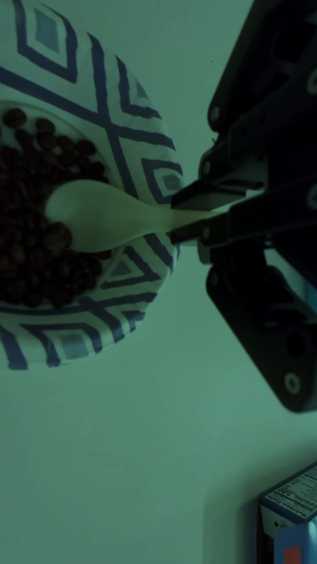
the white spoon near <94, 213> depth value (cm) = 16
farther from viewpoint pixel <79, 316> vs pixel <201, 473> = pixel <201, 473>
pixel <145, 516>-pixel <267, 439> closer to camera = pixel <145, 516>
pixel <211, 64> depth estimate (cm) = 26
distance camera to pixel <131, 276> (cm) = 17
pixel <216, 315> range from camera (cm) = 24
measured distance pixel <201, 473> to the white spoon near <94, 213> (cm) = 19
